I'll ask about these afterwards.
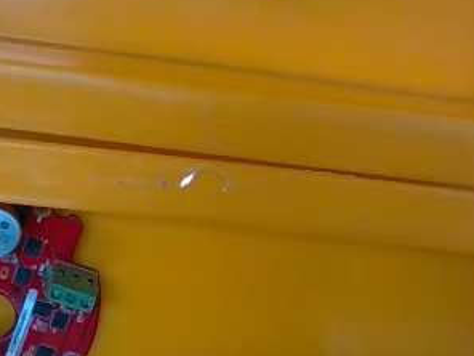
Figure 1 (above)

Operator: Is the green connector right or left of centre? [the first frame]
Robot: left
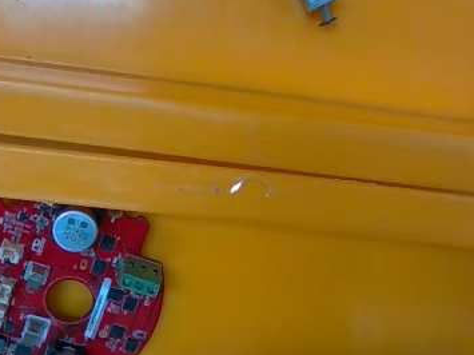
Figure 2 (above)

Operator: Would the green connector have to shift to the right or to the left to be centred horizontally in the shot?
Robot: right
